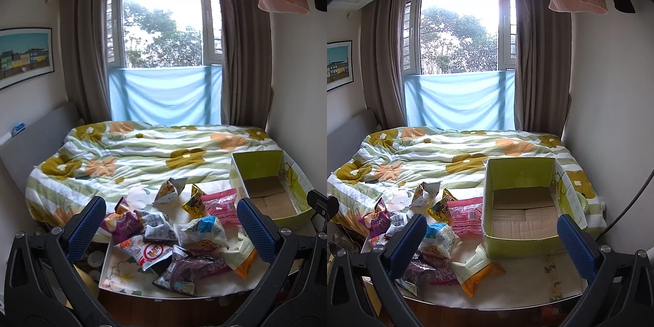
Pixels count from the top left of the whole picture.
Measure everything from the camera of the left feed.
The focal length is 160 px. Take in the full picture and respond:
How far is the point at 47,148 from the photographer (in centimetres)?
101.4

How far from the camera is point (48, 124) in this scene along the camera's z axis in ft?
3.505

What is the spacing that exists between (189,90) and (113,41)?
110.8 cm

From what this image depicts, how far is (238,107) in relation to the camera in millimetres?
1397

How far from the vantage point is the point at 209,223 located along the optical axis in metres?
0.354

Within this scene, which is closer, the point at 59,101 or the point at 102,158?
the point at 102,158

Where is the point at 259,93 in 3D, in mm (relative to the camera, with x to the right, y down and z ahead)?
(1010, -725, 1283)

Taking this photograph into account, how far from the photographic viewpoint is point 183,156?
1098 millimetres

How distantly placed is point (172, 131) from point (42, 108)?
132.2 centimetres

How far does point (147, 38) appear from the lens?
52.22 inches

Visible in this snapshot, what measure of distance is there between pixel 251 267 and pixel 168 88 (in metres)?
1.668

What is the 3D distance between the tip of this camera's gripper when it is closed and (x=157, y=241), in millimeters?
322

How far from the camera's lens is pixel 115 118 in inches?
68.20

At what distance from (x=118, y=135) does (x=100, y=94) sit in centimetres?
55.5

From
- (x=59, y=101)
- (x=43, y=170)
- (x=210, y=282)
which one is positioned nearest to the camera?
(x=210, y=282)

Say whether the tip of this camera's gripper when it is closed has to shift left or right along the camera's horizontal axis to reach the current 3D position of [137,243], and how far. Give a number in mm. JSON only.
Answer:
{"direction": "left", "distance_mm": 78}

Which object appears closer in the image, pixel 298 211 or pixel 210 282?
pixel 210 282

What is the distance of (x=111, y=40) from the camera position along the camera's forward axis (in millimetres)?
1337

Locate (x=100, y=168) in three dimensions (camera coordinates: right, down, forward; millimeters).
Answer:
(-458, 45, 1071)

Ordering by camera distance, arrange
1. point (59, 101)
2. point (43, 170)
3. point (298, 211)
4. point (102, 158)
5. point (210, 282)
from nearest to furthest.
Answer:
point (210, 282) < point (298, 211) < point (43, 170) < point (102, 158) < point (59, 101)

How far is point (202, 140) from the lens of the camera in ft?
4.012

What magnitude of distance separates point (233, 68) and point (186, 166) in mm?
1070

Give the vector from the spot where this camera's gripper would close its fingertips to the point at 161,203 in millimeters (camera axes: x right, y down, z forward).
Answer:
(-16, 119, 427)

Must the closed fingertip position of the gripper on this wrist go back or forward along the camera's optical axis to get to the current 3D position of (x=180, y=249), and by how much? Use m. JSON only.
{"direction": "forward", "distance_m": 0.238}

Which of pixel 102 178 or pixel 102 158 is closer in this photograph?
pixel 102 178

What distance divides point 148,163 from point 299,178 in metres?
0.916

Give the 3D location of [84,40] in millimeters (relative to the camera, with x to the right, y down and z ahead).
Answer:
(-922, -1357, 1164)
